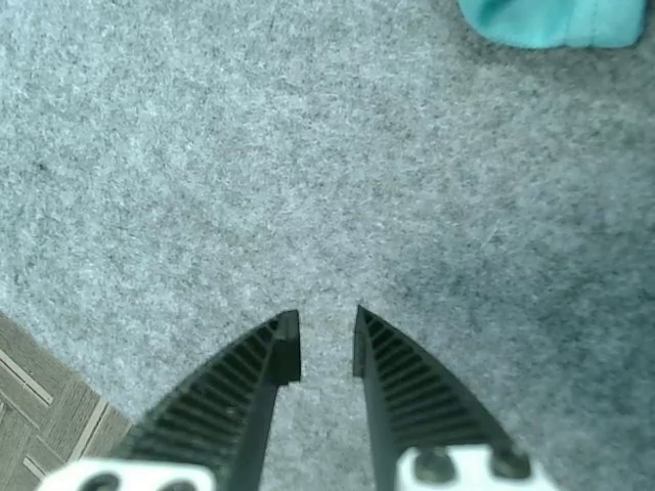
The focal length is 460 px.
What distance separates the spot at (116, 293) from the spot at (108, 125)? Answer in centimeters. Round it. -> Around 7 centimeters.
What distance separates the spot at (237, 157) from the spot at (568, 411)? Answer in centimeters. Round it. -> Around 14 centimeters.
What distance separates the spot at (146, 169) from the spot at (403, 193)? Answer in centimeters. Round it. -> Around 11 centimeters.
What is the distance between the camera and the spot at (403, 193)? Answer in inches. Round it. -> Around 6 inches.
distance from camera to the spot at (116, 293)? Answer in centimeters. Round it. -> Close to 20 centimeters.
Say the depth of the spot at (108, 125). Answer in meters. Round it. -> Close to 0.20 meters.
